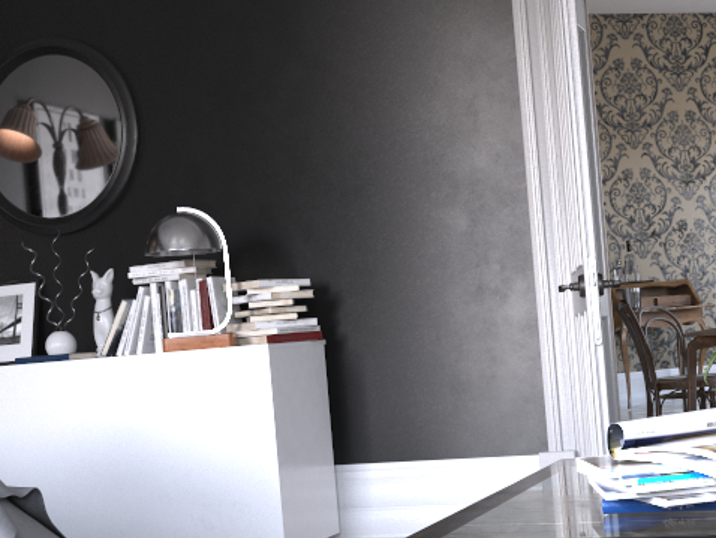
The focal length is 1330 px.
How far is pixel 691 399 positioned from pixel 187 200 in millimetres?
2986

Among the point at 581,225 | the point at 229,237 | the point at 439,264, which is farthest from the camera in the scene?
the point at 229,237

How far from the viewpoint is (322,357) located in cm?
576

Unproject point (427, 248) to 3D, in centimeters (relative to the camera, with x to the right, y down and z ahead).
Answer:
(30, -9, 573)

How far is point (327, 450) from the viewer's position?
5.71 m

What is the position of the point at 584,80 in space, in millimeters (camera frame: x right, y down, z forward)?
(1044, -866, 6105)

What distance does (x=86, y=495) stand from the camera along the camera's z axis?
5575mm

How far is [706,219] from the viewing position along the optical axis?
1337 centimetres

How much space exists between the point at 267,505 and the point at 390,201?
1432 millimetres

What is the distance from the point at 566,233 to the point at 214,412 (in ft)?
5.32

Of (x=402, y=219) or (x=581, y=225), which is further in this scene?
(x=402, y=219)

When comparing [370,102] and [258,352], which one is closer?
[258,352]

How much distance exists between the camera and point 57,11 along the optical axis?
644 cm

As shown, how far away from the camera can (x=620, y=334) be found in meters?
12.3

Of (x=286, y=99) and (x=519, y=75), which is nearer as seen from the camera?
(x=519, y=75)

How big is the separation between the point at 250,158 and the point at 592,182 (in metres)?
1.56

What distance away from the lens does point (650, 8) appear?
1316 centimetres

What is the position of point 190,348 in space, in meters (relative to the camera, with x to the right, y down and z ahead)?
(-0.68, 0.32, 5.44)

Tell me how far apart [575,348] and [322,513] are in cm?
128

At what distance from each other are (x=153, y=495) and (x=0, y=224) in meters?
1.80

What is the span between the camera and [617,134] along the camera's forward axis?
43.3 ft

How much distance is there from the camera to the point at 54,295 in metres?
6.43

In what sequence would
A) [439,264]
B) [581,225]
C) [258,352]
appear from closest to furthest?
1. [581,225]
2. [258,352]
3. [439,264]
